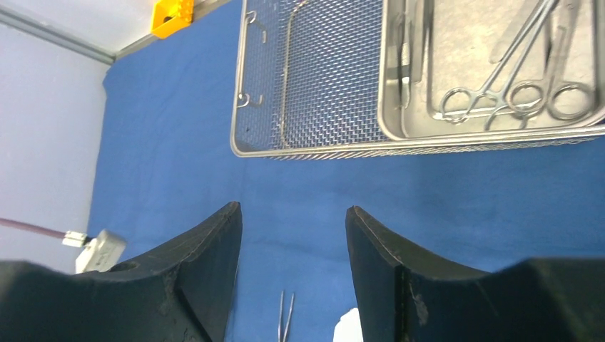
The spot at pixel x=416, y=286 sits 6.1 centimetres from the camera.
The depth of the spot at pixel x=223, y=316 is 11.3 centimetres.
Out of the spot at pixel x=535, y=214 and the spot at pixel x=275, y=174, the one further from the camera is the spot at pixel x=275, y=174.
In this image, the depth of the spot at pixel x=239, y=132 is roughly 37.3 centimetres.
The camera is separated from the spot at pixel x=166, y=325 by 6.5 centimetres.
